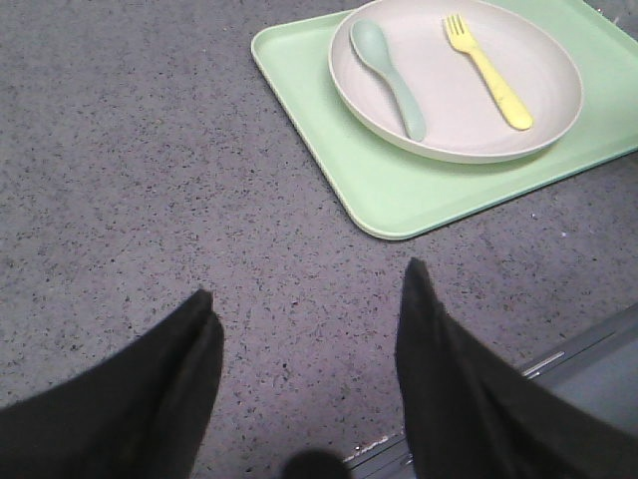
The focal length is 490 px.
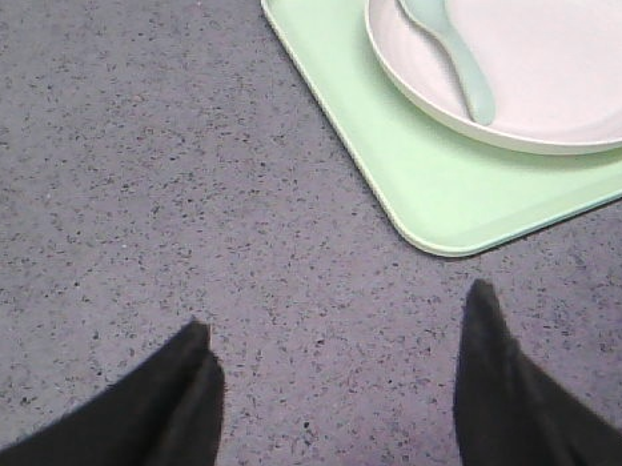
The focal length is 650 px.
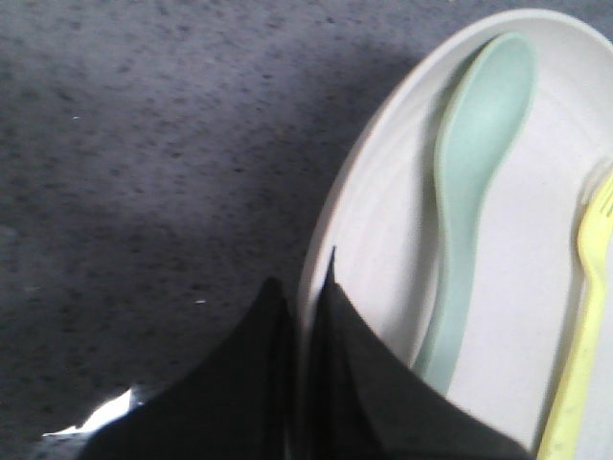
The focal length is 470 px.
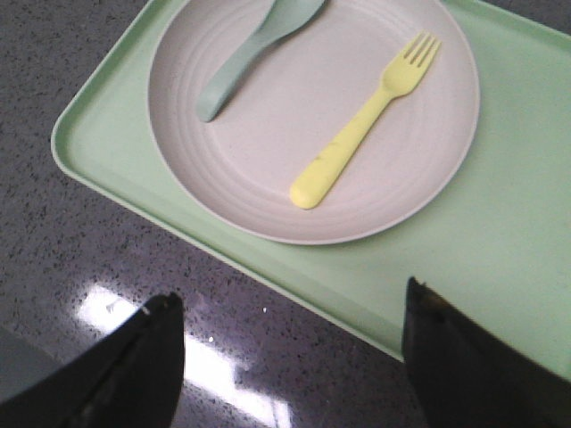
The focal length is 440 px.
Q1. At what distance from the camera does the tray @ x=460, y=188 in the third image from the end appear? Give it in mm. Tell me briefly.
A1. I'd estimate 378 mm.

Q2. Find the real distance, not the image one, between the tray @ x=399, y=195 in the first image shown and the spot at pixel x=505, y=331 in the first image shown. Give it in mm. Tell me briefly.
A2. Around 125 mm, point to point.

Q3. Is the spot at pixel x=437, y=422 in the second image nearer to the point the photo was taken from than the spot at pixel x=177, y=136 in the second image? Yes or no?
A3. Yes

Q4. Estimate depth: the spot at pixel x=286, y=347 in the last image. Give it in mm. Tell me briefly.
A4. About 279 mm from the camera.

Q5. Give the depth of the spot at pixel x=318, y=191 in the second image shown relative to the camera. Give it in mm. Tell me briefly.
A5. About 378 mm from the camera.

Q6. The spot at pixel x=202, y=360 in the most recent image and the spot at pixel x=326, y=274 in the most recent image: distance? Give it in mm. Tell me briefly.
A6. 96 mm

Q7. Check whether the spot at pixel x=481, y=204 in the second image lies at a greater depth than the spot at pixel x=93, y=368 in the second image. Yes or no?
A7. Yes

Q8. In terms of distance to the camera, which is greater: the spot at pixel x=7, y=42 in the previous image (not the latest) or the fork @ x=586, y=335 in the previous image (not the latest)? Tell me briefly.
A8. The fork @ x=586, y=335 in the previous image (not the latest) is farther.

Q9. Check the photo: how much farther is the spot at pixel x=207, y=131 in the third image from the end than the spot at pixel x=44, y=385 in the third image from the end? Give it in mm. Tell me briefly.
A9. By about 94 mm.

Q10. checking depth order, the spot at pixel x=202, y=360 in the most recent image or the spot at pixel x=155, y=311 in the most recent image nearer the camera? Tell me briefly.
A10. The closer one is the spot at pixel x=155, y=311 in the most recent image.

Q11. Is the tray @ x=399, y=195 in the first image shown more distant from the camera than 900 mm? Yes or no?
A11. No

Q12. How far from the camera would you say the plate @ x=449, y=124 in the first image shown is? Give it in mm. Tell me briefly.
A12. Depth: 427 mm.

